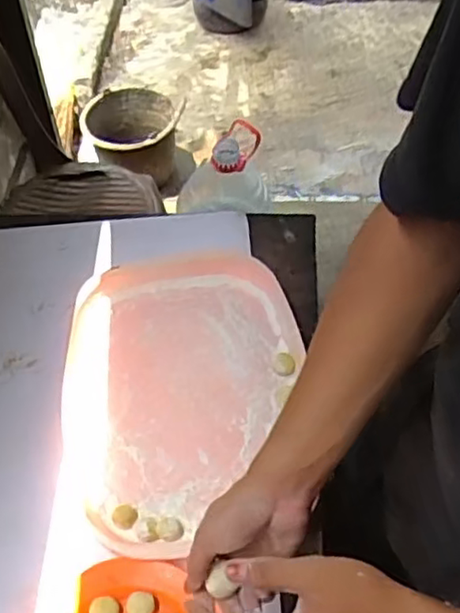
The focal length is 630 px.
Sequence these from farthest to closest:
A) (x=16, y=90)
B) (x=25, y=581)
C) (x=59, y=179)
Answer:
(x=59, y=179)
(x=16, y=90)
(x=25, y=581)

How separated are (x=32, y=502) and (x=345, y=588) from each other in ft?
1.574

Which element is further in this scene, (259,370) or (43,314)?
(43,314)

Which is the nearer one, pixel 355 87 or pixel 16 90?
pixel 16 90

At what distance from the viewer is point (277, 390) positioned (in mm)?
799

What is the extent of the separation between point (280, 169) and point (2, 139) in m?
1.018

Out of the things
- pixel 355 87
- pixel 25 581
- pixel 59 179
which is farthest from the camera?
pixel 355 87

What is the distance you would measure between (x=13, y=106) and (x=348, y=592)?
132.3 cm

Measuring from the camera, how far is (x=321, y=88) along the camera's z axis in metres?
2.695

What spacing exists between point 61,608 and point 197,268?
481 mm

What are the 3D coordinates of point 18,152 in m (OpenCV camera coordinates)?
(-0.574, -0.412, 1.723)

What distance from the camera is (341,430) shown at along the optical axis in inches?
18.89

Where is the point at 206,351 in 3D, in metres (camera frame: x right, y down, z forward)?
(-0.032, 0.062, 0.827)

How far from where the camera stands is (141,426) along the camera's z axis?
0.760m

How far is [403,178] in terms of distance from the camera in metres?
0.419

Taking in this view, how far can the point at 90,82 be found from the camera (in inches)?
105.48

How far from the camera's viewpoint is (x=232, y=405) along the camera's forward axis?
0.780m

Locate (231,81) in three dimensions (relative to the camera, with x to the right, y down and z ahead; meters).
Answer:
(-0.005, -0.904, 2.735)

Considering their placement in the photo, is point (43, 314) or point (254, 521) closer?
point (254, 521)

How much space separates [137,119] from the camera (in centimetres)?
227.5

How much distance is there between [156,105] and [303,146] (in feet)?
1.853

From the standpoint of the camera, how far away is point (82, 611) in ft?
2.077
